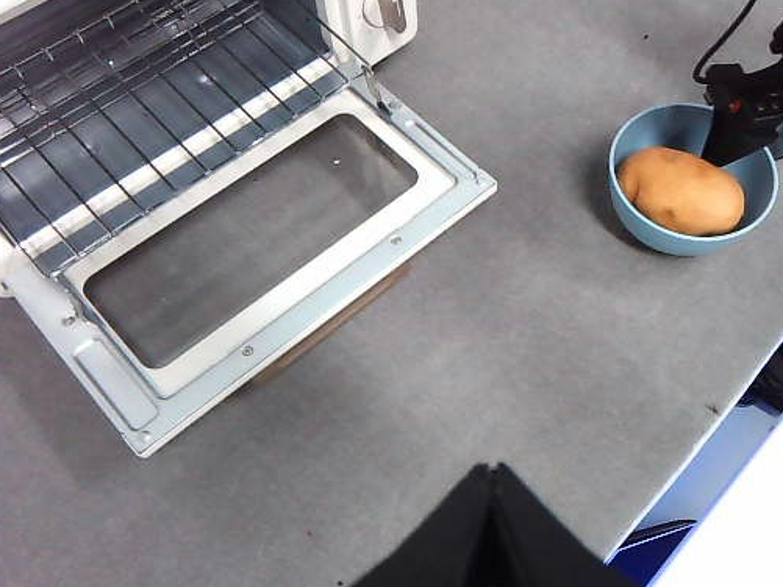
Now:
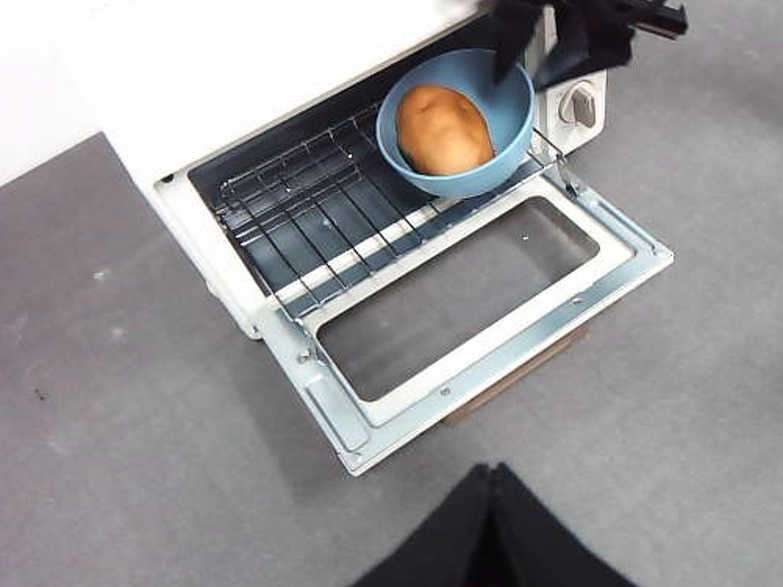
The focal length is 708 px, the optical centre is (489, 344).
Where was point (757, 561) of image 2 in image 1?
[586, 499]
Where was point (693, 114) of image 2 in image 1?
[514, 18]
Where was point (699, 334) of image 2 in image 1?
[526, 267]
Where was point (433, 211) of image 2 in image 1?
[217, 134]
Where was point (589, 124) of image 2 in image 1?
[400, 28]
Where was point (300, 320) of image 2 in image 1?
[60, 274]
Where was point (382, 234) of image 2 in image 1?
[153, 165]
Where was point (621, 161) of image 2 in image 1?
[439, 71]
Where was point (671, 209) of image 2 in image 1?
[494, 128]
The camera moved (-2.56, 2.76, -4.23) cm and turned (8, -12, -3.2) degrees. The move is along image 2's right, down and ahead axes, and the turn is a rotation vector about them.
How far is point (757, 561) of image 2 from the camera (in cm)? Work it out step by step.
Match in image 1: (586, 499)
Lens distortion: small
Corrected for the turn = (586, 499) rotated by (-8, 12, 3.2) degrees = (739, 629)
Shift in y = 629 - 561 = 68 px
Pixels from centre = 629 - 344 = 285 px
Depth = (focal length · move down - pixels from centre · move ahead) / shift = (708 · 2.76 - 285 · (-4.23)) / 68 = (1954.08 - (-1205.55)) / 68 = 3159.63 / 68 = 46.5 cm
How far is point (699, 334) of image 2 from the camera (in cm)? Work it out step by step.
Match in image 1: (526, 267)
Lens distortion: small
Corrected for the turn = (526, 267) rotated by (-8, 12, 3.2) degrees = (680, 372)
Shift in y = 372 - 334 = 38 px
Pixels from centre = 372 - 344 = 28 px
Depth = (focal length · move down - pixels from centre · move ahead) / shift = (708 · 2.76 - 28 · (-4.23)) / 38 = (1954.08 - (-118.44)) / 38 = 2072.52 / 38 = 54.5 cm
